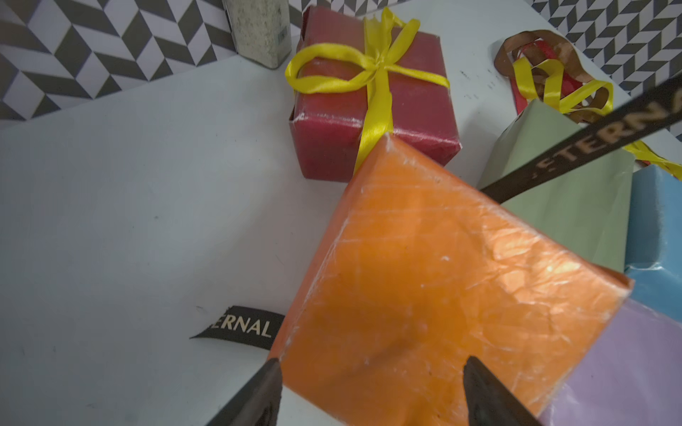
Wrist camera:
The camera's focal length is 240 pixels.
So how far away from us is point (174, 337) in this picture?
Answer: 7.0 inches
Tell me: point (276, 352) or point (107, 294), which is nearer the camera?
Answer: Point (276, 352)
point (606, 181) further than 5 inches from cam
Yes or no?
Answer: Yes
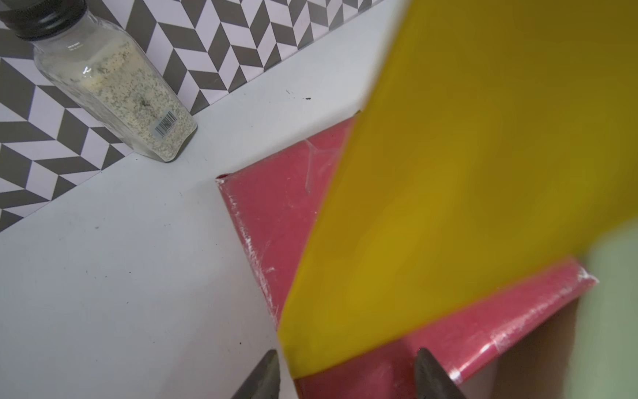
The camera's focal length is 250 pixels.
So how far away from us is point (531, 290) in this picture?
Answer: 3.9 inches
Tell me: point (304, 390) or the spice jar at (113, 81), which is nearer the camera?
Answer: Point (304, 390)
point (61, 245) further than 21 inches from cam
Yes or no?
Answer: No
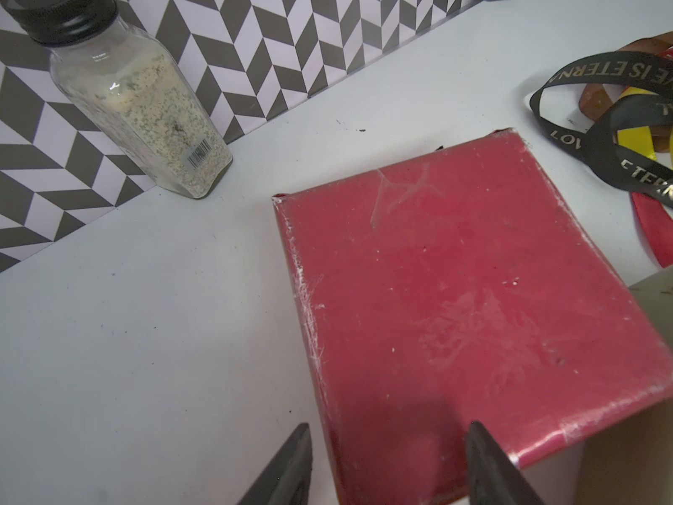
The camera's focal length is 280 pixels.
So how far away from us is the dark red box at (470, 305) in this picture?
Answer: 4.3 inches
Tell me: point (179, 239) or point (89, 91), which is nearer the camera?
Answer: Point (89, 91)
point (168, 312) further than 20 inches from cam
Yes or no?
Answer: No
